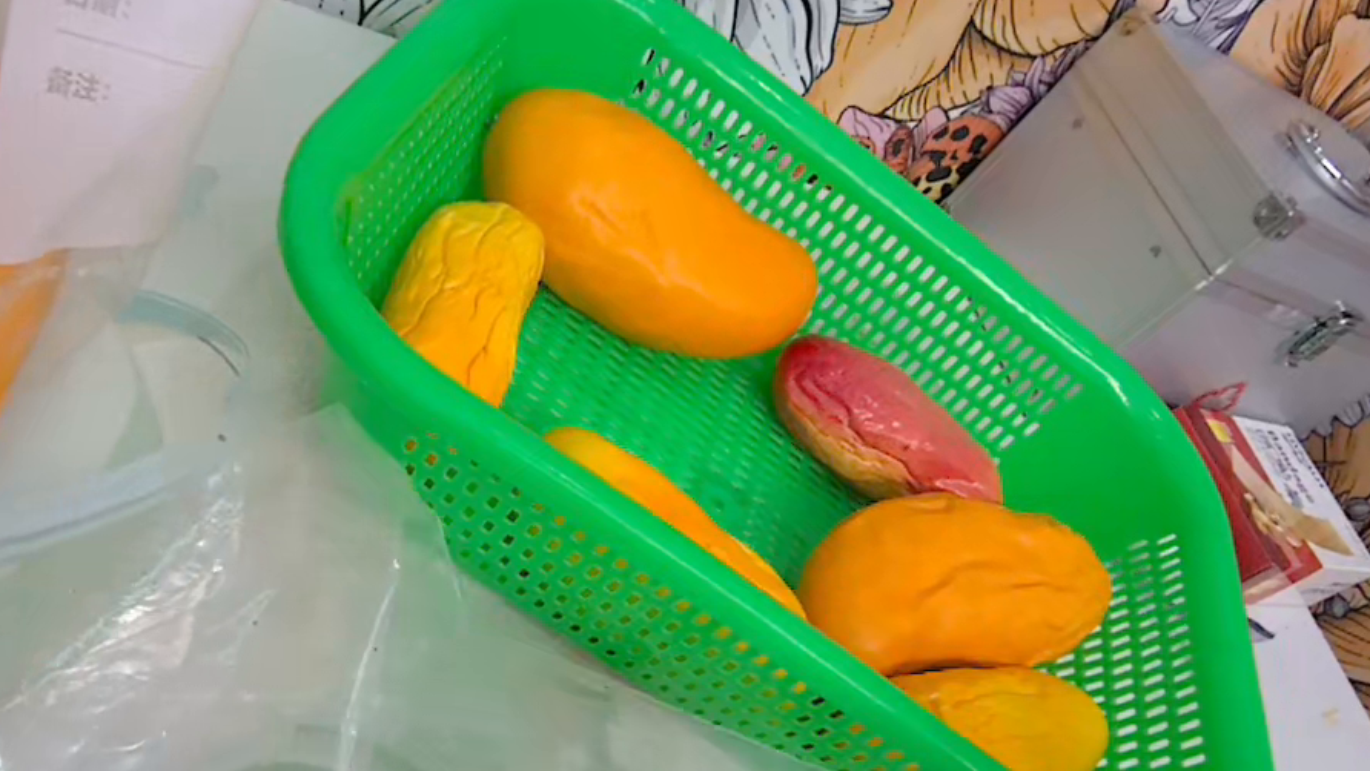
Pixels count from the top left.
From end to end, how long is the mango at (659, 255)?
145 millimetres

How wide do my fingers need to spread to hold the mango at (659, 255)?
76 millimetres

